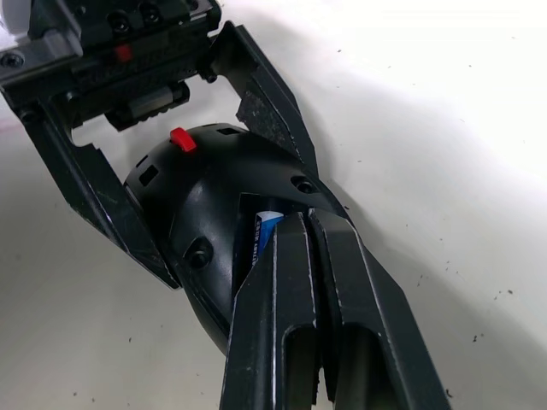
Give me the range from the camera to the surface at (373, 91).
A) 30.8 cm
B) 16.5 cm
B) 16.5 cm
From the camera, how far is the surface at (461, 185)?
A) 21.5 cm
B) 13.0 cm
B) 13.0 cm
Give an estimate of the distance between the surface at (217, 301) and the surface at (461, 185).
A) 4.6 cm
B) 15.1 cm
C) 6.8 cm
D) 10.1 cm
D) 10.1 cm
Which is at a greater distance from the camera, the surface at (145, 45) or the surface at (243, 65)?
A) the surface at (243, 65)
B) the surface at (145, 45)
A) the surface at (243, 65)
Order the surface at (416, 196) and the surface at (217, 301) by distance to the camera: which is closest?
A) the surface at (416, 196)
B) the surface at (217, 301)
B) the surface at (217, 301)
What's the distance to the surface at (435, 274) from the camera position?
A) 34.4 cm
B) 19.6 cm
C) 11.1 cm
C) 11.1 cm
